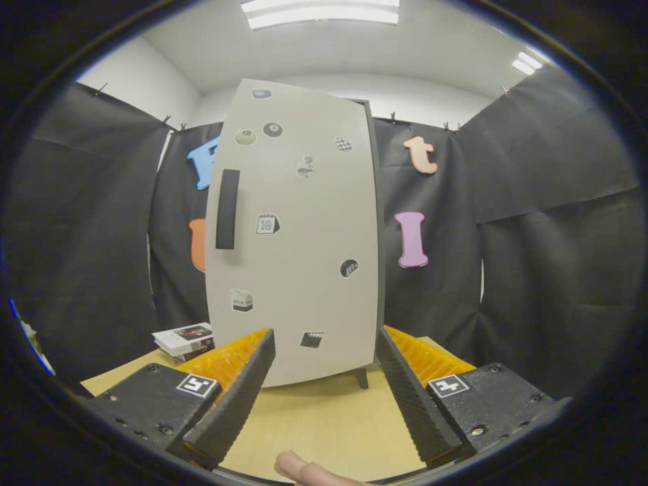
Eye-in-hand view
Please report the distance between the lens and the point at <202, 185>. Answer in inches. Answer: About 39.0 inches from the camera.
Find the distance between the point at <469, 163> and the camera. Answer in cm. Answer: Estimated at 103.9 centimetres.
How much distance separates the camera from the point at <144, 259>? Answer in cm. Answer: Approximately 88.5 centimetres.
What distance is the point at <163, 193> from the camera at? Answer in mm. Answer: 971 millimetres, roughly.
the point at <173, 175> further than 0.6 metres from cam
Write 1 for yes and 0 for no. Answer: 1
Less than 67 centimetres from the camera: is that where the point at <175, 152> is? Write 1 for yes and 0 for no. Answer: 0
